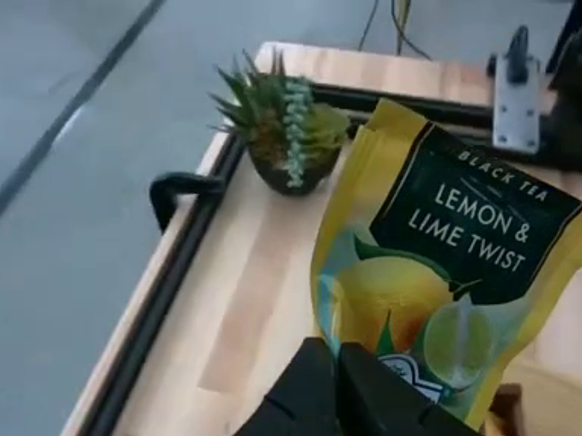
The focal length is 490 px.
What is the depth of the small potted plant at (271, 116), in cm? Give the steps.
Physical size: about 14.6 cm
Endpoints: (222, 69), (329, 172)
Apparent size = sqrt((329 - 222)^2 + (172 - 69)^2) = 149 px
Depth = focal length * physical size / apparent size = 490 * 14.6 / 149 = 48.0 cm
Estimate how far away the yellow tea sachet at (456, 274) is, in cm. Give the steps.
Physical size: about 5.9 cm
Endpoints: (328, 203), (543, 323)
Apparent size = sqrt((543 - 328)^2 + (323 - 203)^2) = 246 px
Depth = focal length * physical size / apparent size = 490 * 5.9 / 246 = 11.8 cm
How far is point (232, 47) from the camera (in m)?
2.226
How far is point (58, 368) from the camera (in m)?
1.361
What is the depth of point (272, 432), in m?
0.066
